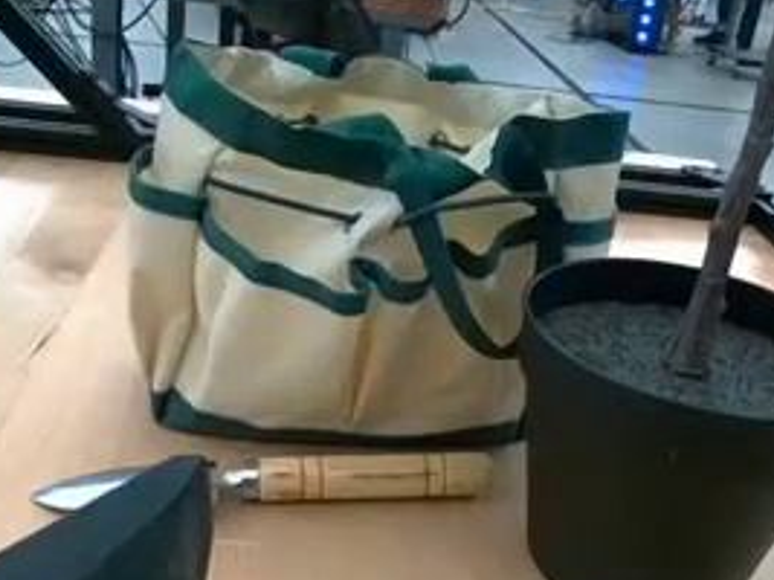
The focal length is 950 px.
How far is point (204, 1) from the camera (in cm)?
180.6
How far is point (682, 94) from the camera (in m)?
4.32
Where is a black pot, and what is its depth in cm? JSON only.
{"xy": [659, 477], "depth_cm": 28.4}
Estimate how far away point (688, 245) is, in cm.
69.1
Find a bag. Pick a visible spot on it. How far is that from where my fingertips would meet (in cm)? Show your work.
Where the fingertips would meet: at (511, 505), depth ≈ 10.9 cm
Bag: at (360, 189), depth ≈ 33.3 cm
Ahead = object depth - fingertip depth = 33.3 - 10.9 = 22.4 cm
Right of the fingertips ≈ -3.1 cm
Down from the fingertips ≈ -7.3 cm
Straight-line distance = sqrt(ahead^2 + right^2 + down^2) = sqrt(22.4^2 + (-3.1)^2 + (-7.3)^2) = 23.8 cm
